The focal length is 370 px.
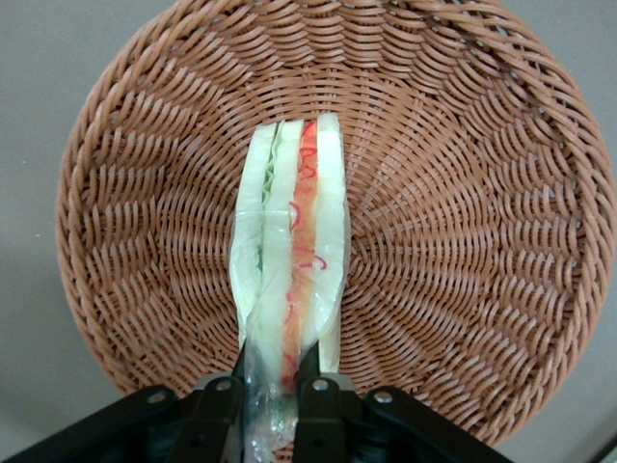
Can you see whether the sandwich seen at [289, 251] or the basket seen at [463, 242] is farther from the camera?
the basket
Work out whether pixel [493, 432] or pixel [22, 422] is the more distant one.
pixel [22, 422]
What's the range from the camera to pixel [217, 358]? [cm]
26.2 cm
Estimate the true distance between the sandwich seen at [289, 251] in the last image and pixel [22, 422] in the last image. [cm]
30.2 cm
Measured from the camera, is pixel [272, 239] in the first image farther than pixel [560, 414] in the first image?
no
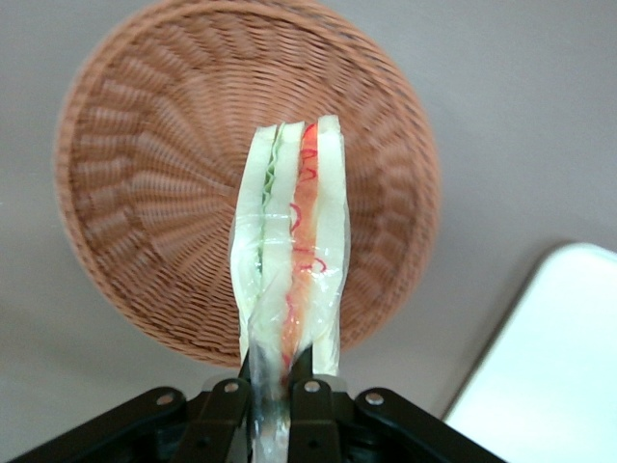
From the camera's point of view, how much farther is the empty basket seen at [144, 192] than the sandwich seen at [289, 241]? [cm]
16.4 cm
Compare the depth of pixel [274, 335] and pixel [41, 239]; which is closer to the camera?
pixel [274, 335]
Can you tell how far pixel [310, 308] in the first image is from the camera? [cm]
14.9 cm
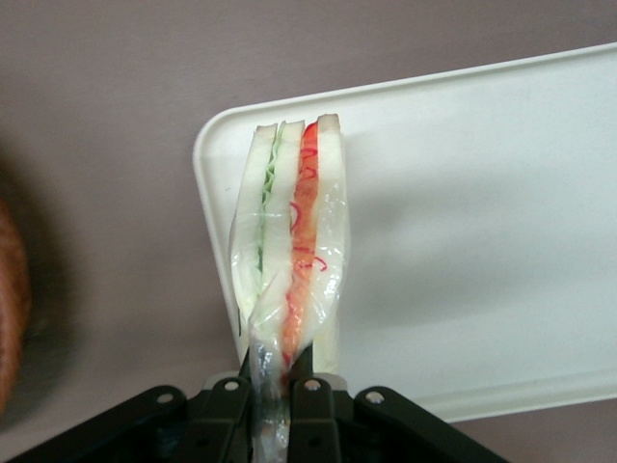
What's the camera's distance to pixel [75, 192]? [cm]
26.7 cm
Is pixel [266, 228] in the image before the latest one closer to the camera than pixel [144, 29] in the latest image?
yes
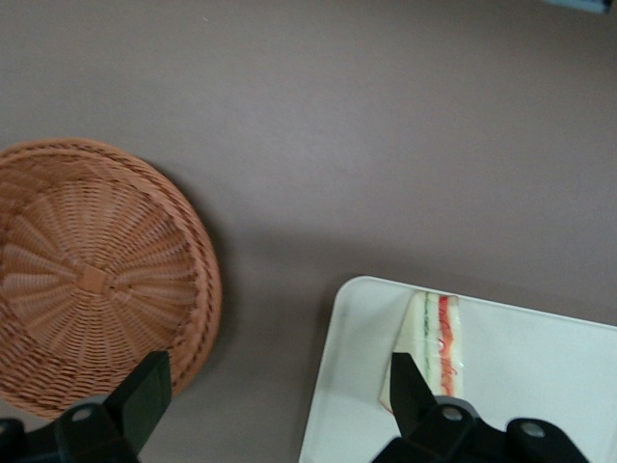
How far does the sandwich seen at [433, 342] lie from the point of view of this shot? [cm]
37.6 cm
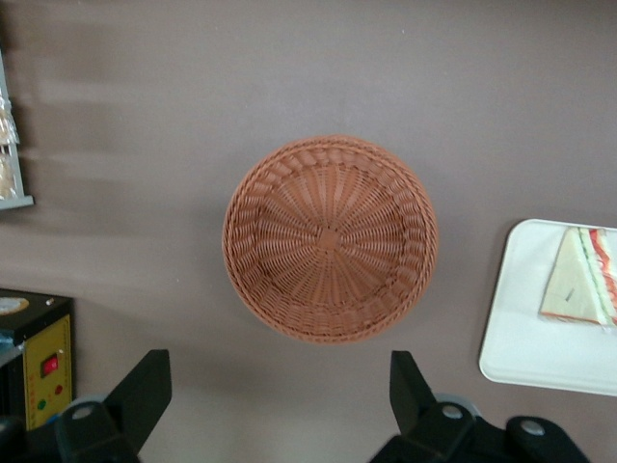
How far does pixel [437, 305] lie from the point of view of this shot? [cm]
58.2 cm
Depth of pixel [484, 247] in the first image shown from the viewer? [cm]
23.1 cm
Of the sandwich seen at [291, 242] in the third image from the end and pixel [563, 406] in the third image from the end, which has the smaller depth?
the sandwich seen at [291, 242] in the third image from the end
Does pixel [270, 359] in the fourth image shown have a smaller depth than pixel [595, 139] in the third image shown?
no
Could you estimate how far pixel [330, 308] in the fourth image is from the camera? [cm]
42.4 cm
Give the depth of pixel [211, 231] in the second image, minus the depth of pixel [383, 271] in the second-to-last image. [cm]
-8.3 cm
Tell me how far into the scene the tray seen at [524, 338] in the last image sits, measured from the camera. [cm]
58.5 cm
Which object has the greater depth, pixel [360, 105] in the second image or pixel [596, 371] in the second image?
pixel [596, 371] in the second image
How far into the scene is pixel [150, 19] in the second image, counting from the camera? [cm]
24.7 cm
